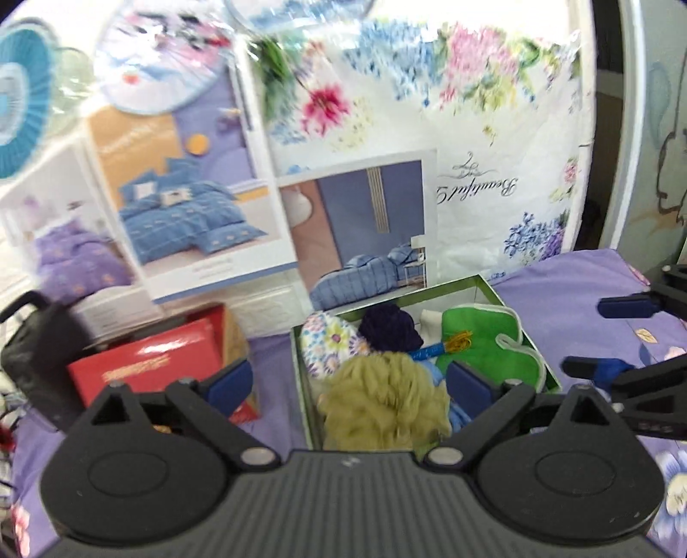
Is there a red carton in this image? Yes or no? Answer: Yes.
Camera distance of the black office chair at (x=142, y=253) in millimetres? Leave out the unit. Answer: Not in frame.
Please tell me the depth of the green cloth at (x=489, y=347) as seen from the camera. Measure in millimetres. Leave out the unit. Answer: 382
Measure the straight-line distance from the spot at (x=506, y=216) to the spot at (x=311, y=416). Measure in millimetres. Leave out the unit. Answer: 385
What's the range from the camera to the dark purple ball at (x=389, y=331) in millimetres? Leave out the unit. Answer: 397
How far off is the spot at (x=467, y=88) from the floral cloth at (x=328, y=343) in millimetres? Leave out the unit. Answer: 351
